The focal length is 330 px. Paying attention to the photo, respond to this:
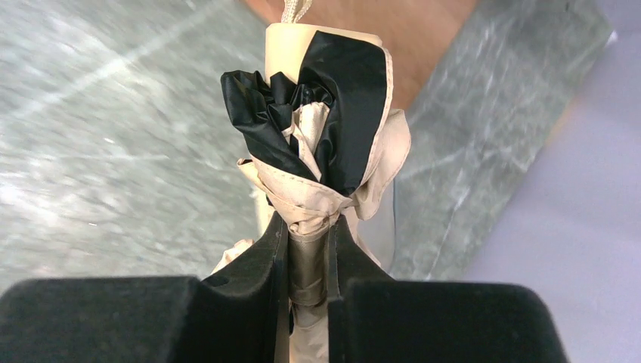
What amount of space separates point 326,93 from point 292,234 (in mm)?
50

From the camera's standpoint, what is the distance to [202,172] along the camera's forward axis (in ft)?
0.981

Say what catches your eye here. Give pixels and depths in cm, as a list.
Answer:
- umbrella [332,106]: 11.0 cm
- short beige handle [287,45]: 11.5 cm

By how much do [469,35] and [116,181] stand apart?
0.384 m

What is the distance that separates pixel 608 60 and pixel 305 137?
1.616 ft

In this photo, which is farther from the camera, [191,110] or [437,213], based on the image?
[437,213]

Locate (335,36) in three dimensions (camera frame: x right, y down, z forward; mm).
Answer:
(3, -48, 109)

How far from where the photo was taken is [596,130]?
0.371m

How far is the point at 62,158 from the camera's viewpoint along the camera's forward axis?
0.878ft

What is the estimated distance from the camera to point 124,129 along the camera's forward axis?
27.8 centimetres

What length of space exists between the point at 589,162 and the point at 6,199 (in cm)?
55.5

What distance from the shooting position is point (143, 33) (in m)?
0.275

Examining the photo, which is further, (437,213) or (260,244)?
(437,213)

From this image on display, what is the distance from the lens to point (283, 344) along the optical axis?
88 millimetres

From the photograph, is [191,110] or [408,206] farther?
[408,206]

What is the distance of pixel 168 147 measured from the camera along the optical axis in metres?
0.289

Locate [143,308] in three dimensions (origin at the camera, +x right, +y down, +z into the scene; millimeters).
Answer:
(-18, 13, 32)

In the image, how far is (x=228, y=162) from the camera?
304mm
